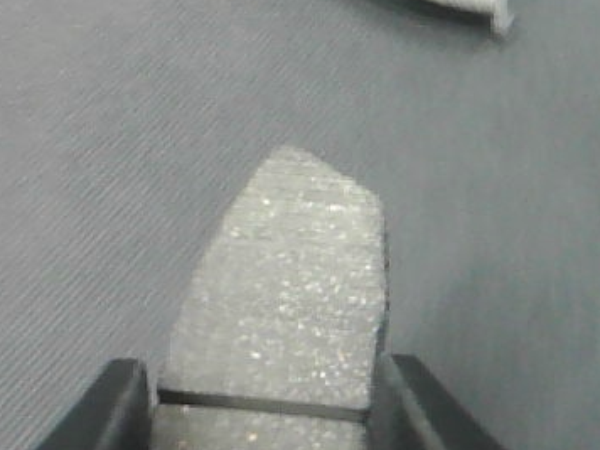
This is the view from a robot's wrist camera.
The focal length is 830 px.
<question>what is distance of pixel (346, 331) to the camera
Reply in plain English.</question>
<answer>Looking through the camera, pixel (346, 331) is about 12.7 cm away.</answer>
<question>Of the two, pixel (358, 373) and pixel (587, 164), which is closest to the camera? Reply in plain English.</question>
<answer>Of pixel (358, 373) and pixel (587, 164), the lower depth value goes to pixel (358, 373).</answer>
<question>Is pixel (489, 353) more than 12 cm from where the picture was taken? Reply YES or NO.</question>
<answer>YES</answer>
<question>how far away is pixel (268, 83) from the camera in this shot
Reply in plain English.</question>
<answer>The distance between the lens and pixel (268, 83) is 30.9 cm.</answer>
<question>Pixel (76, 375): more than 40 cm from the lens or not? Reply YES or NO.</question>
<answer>NO</answer>
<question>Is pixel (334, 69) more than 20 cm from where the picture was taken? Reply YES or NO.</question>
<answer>YES</answer>
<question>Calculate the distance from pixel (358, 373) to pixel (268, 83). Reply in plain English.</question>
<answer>The distance separating pixel (358, 373) and pixel (268, 83) is roughly 20.3 cm.</answer>
